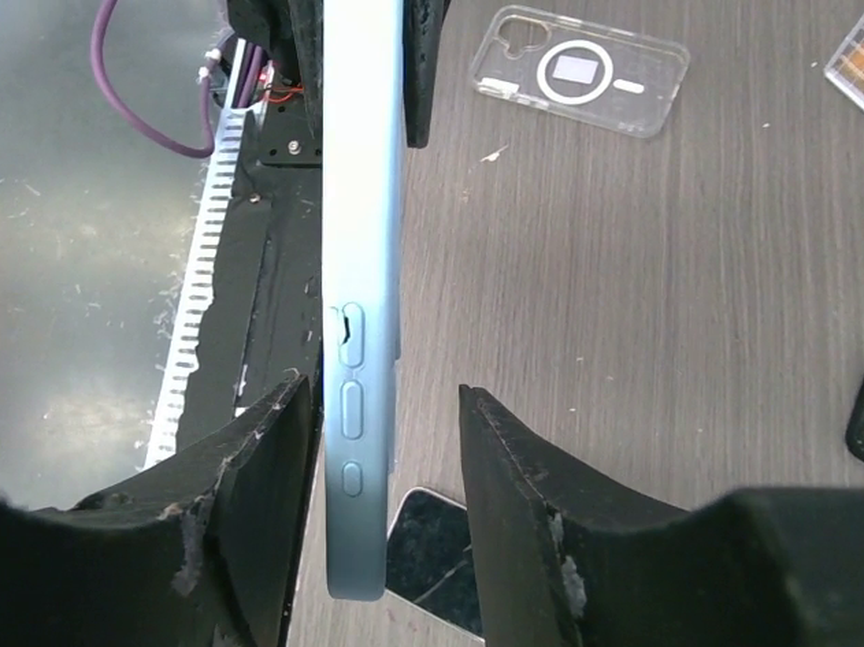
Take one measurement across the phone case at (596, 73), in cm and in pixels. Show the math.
Actual span ≈ 15.4 cm
Opposite edges: (482, 42), (675, 95)
Span in pixels = √((675 - 482)² + (95 - 42)²) = 200 px
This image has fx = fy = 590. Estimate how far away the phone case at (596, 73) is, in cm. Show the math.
Distance = focal length · actual span / span in pixels = 590 · 15.4 / 200 = 45.4 cm
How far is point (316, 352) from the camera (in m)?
0.444
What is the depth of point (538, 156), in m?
0.443
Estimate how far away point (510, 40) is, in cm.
47.1
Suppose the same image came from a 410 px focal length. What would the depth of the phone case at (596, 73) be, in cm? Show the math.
Distance = focal length · actual span / span in pixels = 410 · 15.4 / 200 = 31.6 cm
